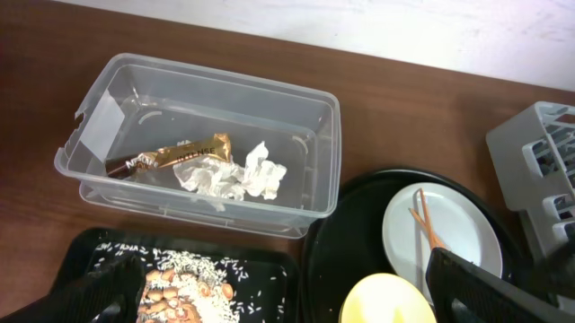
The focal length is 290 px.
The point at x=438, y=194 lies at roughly 479 millimeters from the camera.
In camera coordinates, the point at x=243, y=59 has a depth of 566 millimeters.
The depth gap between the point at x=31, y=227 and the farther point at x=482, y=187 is 148 millimeters.
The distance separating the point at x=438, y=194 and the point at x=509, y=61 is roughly 389 millimeters.
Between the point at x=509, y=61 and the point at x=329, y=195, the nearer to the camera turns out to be the point at x=329, y=195.
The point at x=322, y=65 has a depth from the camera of 595 millimeters.
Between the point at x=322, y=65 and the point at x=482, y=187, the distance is 380 millimeters.
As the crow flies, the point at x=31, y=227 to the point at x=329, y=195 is 381 millimeters.
